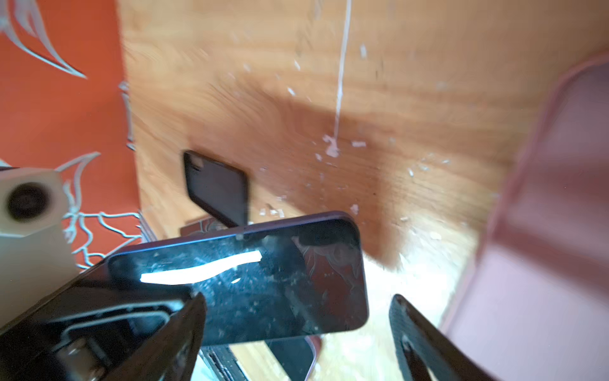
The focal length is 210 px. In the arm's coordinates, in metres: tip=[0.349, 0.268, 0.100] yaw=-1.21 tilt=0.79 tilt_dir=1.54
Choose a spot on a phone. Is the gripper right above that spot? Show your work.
Phone: pixel (276, 274)
Going straight down, the gripper lands at: (330, 277)
Offset right in the image ≈ -0.024 m
Offset up in the image ≈ -0.001 m
Image right, in the arm's axes = (cos(yaw), sin(yaw)) = (cos(-1.21), sin(-1.21)) = (0.353, -0.936)
Image up, in the arm's axes = (-sin(yaw), cos(yaw)) = (0.936, 0.353)
Move = offset right · image right + offset up · image up = -0.024 · (0.353, -0.936) + (-0.001) · (0.936, 0.353) = (-0.009, 0.022) m
Goal = tip + move = (0.349, 0.268) + (-0.009, 0.022) = (0.340, 0.290) m
Distance to move = √((-0.009)² + 0.022²) = 0.024 m
Lined up (within 0.02 m)? 0.024 ≥ 0.02, so no
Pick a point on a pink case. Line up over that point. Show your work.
Pink case: pixel (527, 318)
Going straight down, the gripper lands at: (330, 277)
Offset right in the image ≈ 0.078 m
Offset up in the image ≈ -0.011 m
Image right, in the arm's axes = (cos(yaw), sin(yaw)) = (cos(-1.21), sin(-1.21)) = (0.353, -0.936)
Image up, in the arm's axes = (-sin(yaw), cos(yaw)) = (0.936, 0.353)
Move = offset right · image right + offset up · image up = 0.078 · (0.353, -0.936) + (-0.011) · (0.936, 0.353) = (0.017, -0.077) m
Goal = tip + move = (0.349, 0.268) + (0.017, -0.077) = (0.366, 0.191) m
Distance to move = √(0.017² + (-0.077)²) = 0.079 m
Lined up to begin with (within 0.02 m)? 0.079 ≥ 0.02, so no
